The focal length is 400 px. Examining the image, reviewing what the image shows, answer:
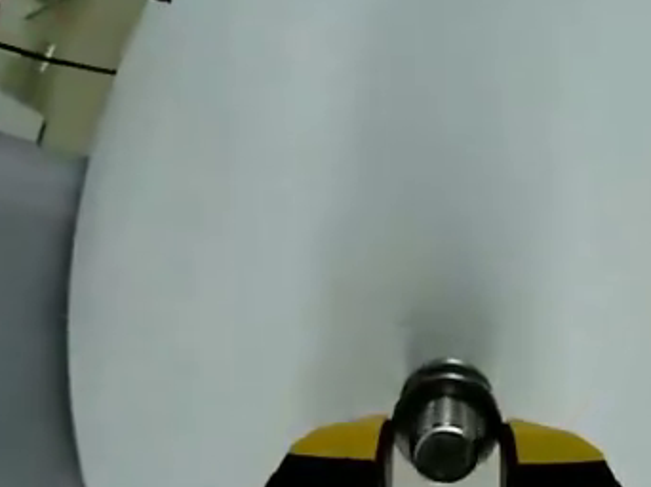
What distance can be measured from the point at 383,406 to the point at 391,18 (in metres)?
0.186

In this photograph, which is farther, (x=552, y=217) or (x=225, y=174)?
(x=225, y=174)

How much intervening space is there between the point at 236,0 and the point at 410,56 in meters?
0.123

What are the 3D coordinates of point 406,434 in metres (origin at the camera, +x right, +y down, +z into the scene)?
(0.022, 0.058, 0.112)

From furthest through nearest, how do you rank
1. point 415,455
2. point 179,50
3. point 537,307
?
point 179,50 → point 537,307 → point 415,455

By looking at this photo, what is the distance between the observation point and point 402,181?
0.554ft

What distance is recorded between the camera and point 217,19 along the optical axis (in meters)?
0.219

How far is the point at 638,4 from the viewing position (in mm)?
146

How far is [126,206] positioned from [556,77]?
0.236 metres

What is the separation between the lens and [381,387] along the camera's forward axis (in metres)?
0.159

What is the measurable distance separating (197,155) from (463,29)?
149mm

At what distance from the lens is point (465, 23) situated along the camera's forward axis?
173 millimetres

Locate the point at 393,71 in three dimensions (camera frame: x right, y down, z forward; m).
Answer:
(0.029, -0.082, 0.179)

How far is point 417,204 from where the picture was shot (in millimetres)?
166

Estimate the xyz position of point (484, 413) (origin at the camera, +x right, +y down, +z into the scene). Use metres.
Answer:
(0.046, 0.052, 0.108)

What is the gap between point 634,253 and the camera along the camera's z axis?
13.4 centimetres

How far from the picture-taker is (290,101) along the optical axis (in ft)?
0.628

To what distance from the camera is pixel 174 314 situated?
19.3cm

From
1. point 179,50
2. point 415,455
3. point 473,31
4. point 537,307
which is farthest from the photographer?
point 179,50

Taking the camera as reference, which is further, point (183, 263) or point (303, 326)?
point (183, 263)

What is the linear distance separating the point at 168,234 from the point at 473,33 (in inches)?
7.21

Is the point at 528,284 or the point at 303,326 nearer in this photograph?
the point at 528,284

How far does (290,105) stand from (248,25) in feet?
0.226
